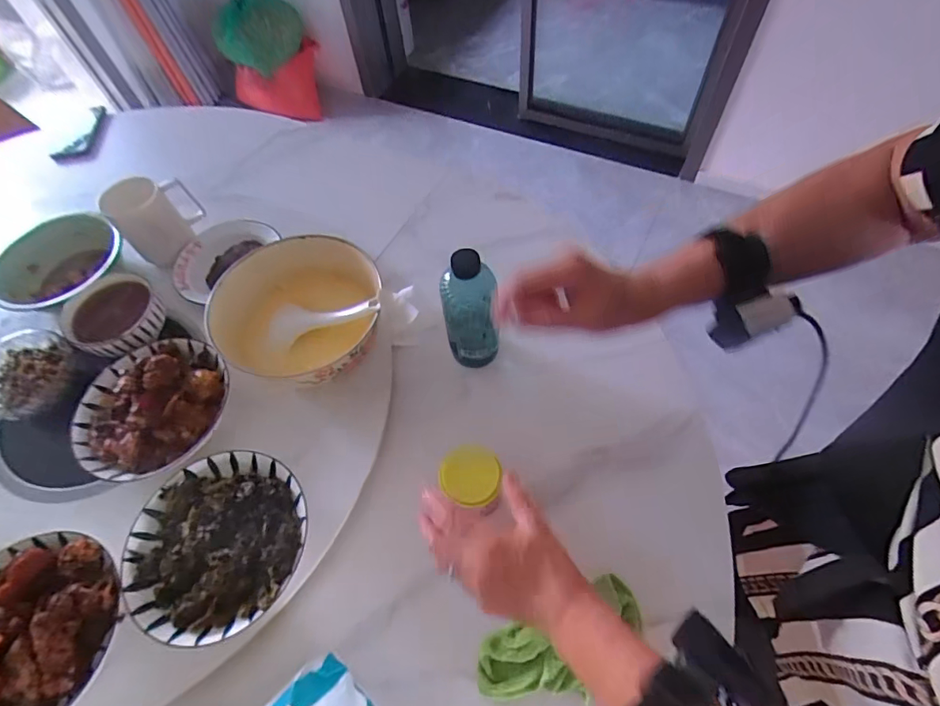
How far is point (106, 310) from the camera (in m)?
0.59
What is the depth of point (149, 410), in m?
0.53
